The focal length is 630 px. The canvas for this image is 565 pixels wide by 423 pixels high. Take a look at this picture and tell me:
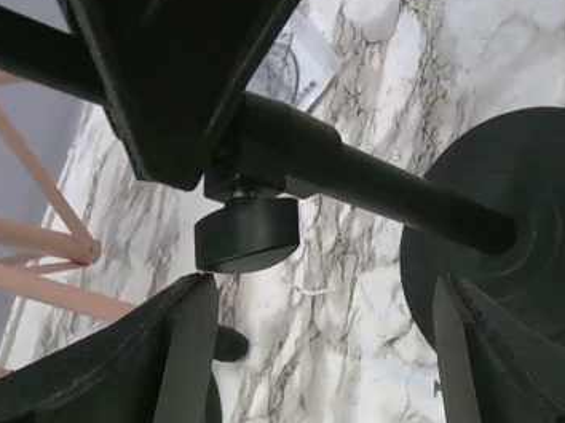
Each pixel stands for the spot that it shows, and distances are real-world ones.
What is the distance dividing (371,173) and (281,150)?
38 mm

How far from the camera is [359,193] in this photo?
0.177m

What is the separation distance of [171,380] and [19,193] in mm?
610

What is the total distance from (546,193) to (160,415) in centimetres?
17.7

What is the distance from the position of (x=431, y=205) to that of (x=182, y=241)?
0.906 feet

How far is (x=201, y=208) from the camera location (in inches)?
17.34

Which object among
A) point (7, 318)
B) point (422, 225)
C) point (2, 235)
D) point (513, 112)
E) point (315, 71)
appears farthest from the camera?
point (7, 318)

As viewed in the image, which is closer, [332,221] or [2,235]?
[332,221]

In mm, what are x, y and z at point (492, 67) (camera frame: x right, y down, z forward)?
(97, -67, 280)

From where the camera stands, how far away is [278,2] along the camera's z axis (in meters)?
0.127

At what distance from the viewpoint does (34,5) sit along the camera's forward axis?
2.130 feet

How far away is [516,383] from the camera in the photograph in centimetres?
8.0

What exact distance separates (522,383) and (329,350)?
23.9cm

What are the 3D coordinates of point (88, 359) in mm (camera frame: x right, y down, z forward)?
(-28, 22, 95)

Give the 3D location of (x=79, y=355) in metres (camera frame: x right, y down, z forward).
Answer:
(-0.030, 0.022, 0.097)

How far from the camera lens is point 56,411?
0.243 ft

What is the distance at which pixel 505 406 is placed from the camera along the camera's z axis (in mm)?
82

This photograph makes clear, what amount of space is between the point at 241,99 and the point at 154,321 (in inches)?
2.40

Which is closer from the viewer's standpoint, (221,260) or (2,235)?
(221,260)

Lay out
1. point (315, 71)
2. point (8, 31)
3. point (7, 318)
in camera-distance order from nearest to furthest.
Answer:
point (8, 31)
point (315, 71)
point (7, 318)

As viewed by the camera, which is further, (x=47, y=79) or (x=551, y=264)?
(x=551, y=264)

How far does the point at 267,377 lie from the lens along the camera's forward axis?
34.5 centimetres

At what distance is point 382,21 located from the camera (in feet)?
1.139
